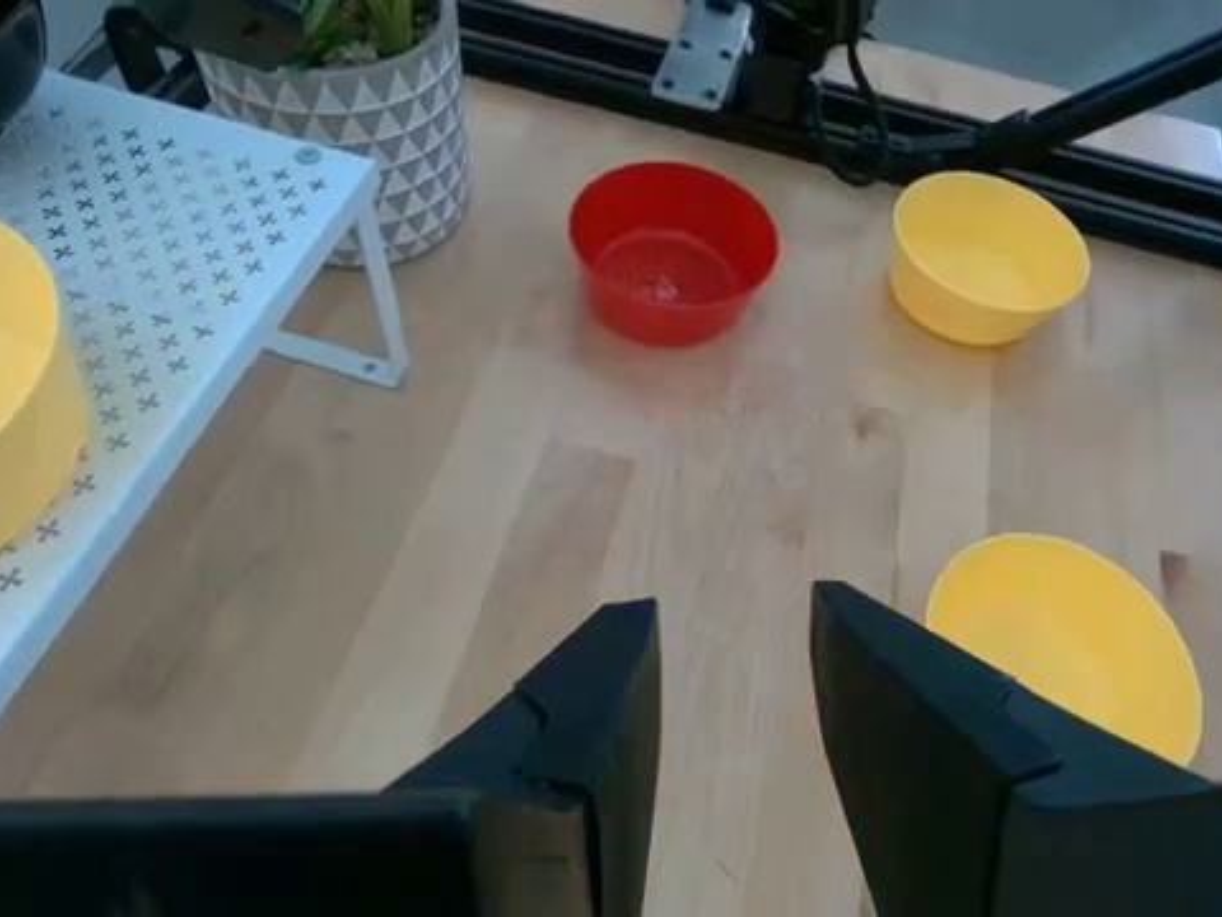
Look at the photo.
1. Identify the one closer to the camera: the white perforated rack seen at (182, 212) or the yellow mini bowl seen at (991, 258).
the white perforated rack
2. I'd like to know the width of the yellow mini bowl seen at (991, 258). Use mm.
120 millimeters
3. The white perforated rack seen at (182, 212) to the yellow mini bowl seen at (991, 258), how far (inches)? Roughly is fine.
18 inches
